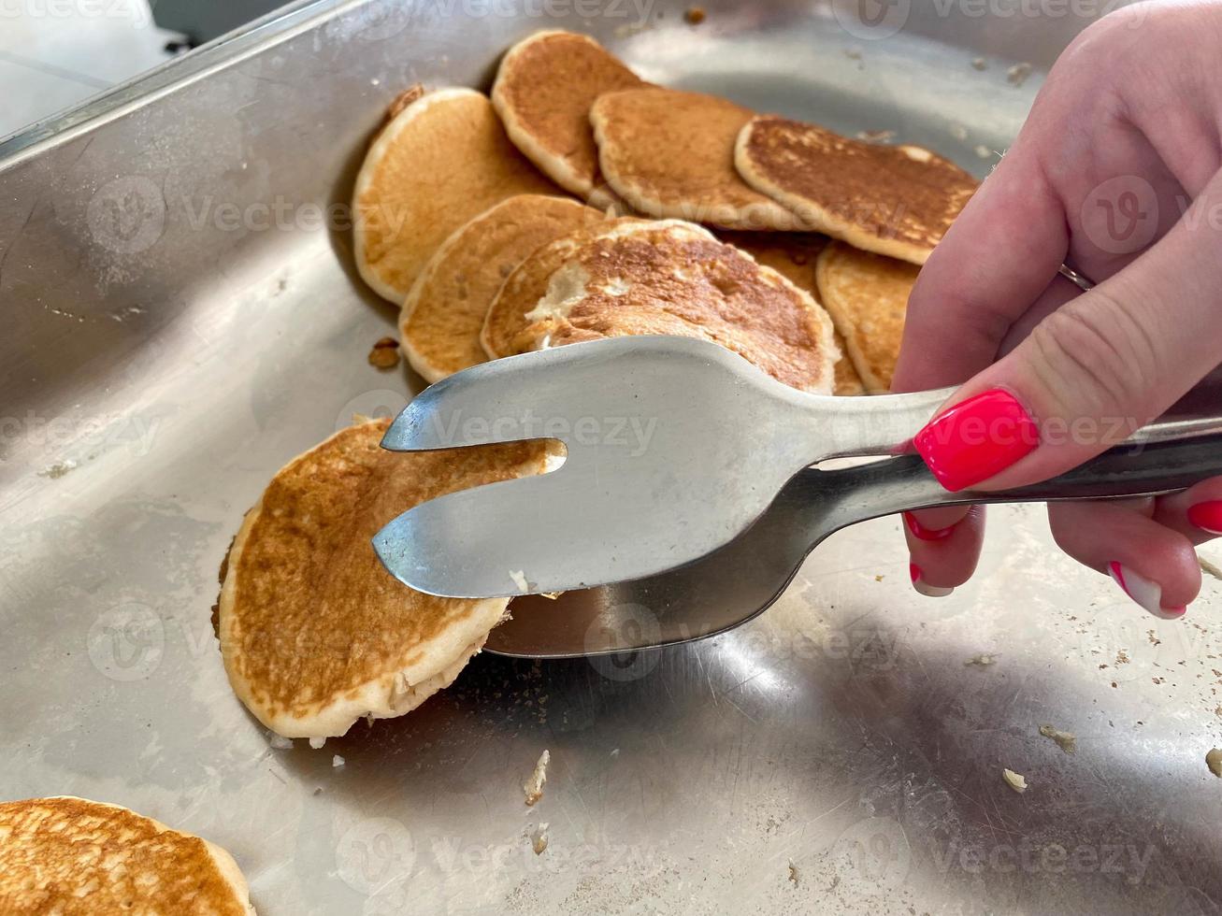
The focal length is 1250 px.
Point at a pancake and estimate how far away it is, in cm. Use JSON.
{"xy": [342, 590], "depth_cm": 21.9}
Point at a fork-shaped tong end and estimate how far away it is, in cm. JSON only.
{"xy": [618, 463], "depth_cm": 19.0}
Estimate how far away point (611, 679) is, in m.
0.232
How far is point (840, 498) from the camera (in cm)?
22.1
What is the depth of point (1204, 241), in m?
0.168
